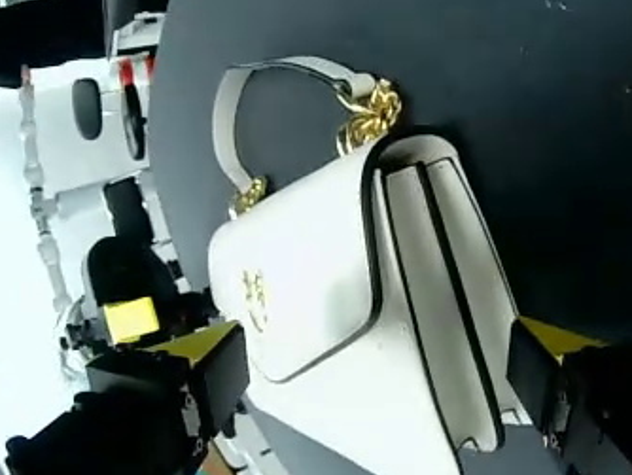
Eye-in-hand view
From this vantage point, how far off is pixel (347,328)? 128 mm
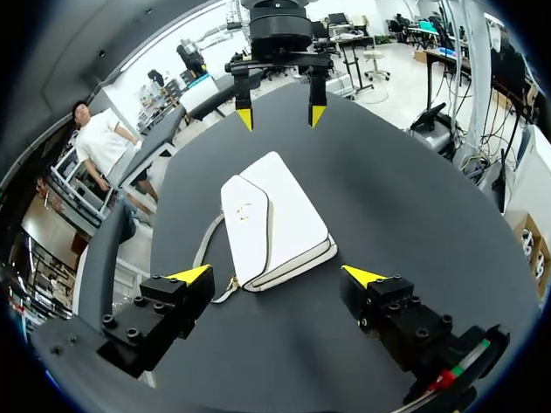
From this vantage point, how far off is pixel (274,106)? 614 mm
